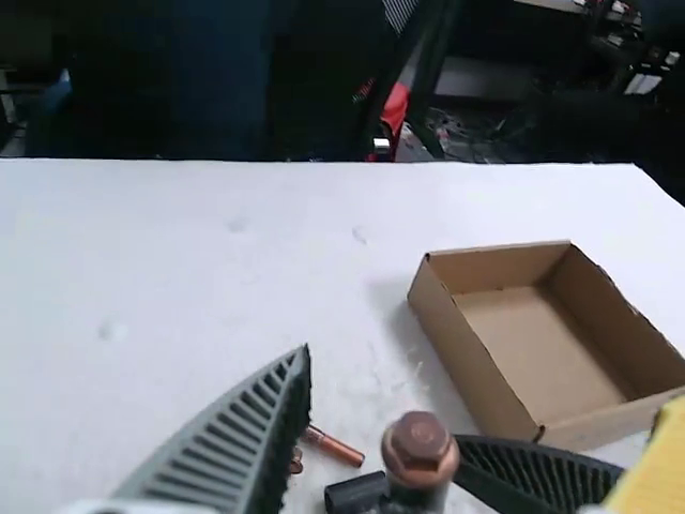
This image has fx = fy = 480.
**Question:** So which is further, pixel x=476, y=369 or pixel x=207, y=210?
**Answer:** pixel x=207, y=210

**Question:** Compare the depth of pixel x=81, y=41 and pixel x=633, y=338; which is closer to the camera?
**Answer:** pixel x=633, y=338

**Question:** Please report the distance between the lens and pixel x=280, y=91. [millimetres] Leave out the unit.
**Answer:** 623

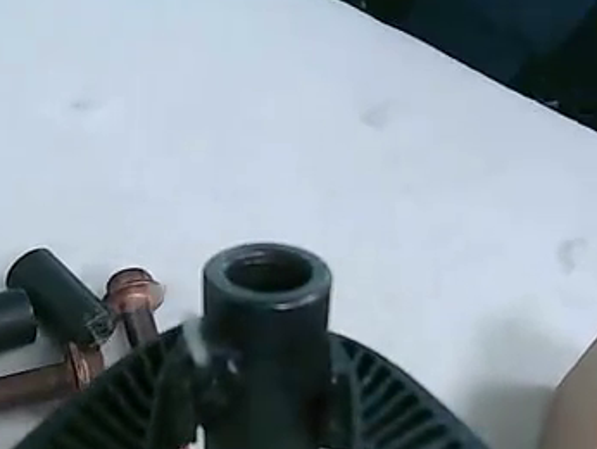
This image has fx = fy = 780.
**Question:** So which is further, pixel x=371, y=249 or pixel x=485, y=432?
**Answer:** pixel x=371, y=249

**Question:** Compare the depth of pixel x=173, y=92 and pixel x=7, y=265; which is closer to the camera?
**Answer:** pixel x=7, y=265

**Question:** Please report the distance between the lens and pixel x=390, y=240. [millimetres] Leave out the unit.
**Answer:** 316

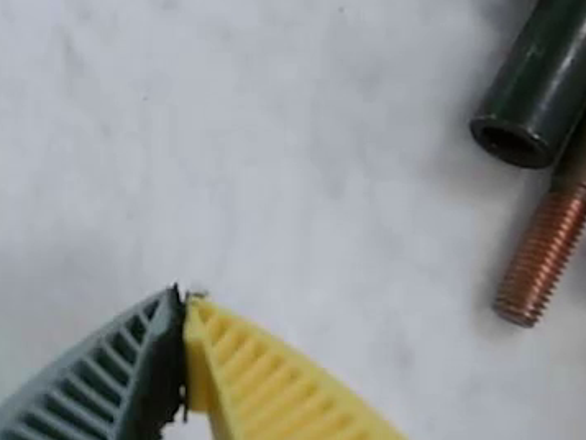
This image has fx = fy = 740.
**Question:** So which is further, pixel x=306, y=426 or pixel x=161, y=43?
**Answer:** pixel x=161, y=43

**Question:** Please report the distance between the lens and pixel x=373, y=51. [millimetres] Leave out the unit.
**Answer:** 169

